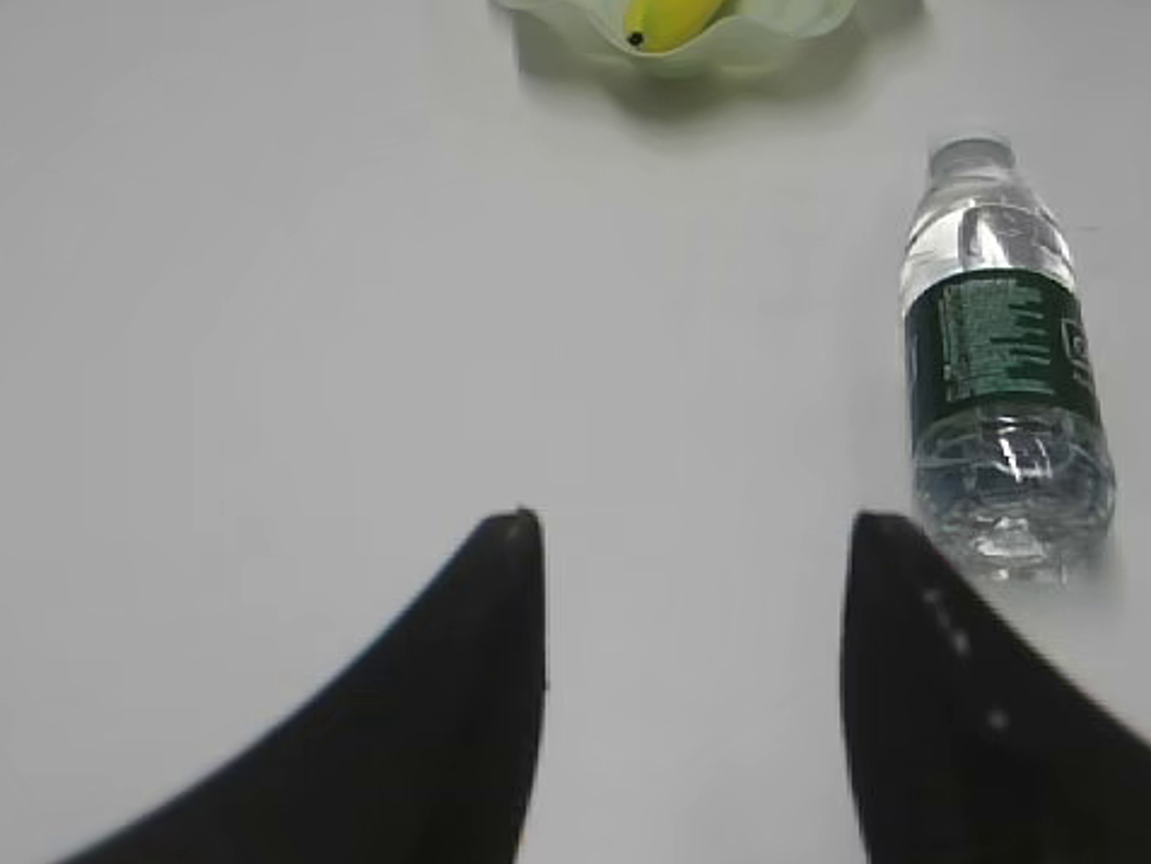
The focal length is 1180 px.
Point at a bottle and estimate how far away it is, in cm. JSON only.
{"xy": [1009, 450], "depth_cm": 35.0}
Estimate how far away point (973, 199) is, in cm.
41.2
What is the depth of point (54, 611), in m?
0.392
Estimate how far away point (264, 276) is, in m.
0.484
